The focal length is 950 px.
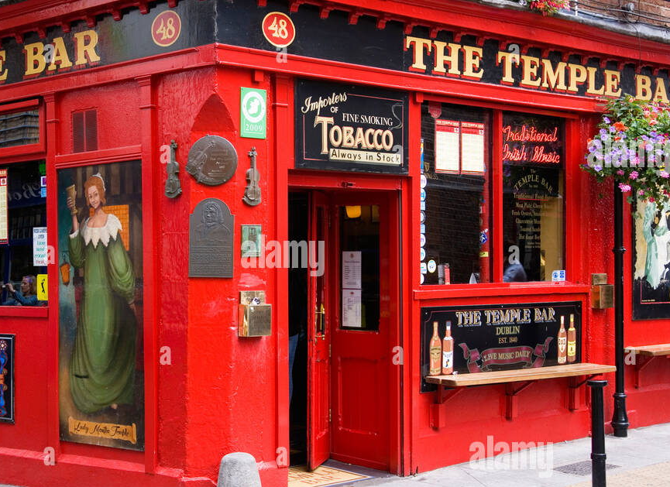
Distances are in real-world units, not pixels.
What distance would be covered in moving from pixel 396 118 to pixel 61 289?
3.64 m

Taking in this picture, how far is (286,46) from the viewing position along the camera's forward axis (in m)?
8.49

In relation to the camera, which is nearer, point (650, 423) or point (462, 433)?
point (462, 433)

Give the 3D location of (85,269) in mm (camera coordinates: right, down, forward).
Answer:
(-2359, 247, 8906)

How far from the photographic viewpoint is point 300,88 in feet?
28.4

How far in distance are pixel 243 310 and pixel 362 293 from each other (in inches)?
76.3

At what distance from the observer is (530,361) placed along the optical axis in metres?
10.5

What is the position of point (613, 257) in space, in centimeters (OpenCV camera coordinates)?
(333, 17, 1162)

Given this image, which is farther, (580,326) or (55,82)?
(580,326)

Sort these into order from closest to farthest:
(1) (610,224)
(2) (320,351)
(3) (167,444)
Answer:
1. (3) (167,444)
2. (2) (320,351)
3. (1) (610,224)

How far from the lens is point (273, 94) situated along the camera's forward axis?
8.46 meters

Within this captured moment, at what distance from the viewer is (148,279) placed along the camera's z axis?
8.32 m

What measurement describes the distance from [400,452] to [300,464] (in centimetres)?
114

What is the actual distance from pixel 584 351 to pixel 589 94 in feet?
9.81

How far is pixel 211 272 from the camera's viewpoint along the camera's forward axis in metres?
8.02

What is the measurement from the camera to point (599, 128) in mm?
11345

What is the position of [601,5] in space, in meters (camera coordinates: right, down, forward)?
(3.20, -2.85, 11.83)

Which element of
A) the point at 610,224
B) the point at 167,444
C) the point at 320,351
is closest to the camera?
the point at 167,444

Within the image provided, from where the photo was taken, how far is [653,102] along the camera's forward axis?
38.6ft

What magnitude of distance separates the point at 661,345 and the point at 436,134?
172 inches

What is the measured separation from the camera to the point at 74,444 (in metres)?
8.80

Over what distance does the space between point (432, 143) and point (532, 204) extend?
1748 millimetres

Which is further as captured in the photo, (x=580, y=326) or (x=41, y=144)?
(x=580, y=326)
